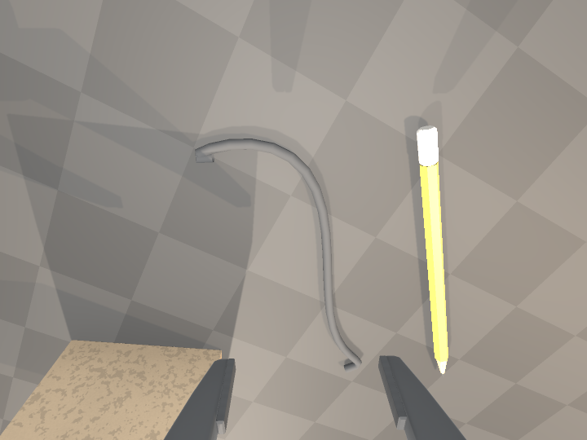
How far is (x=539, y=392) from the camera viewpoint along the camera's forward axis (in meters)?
0.21

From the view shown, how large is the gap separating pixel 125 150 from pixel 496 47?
0.482ft

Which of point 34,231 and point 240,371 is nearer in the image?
point 34,231

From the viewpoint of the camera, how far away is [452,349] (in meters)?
0.19

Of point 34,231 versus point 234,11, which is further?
point 34,231

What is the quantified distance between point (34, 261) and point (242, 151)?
0.12 m

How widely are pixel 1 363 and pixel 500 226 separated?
278 mm

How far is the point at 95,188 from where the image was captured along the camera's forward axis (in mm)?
144

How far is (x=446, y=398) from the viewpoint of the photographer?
211 millimetres

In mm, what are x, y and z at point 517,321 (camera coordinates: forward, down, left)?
(182, 55, -121)

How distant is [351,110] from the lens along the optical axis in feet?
0.43

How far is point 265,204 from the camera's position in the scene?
0.488ft

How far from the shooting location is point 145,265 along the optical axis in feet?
0.53

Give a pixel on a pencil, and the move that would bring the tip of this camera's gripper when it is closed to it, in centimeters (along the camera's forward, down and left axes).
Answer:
(434, 238), offset (3.7, -3.9, -5.8)

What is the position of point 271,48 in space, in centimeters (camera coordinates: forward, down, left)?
(12.1, -6.2, 0.8)

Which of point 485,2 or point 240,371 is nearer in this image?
point 485,2

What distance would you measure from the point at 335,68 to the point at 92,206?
118mm

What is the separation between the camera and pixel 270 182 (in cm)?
14.4
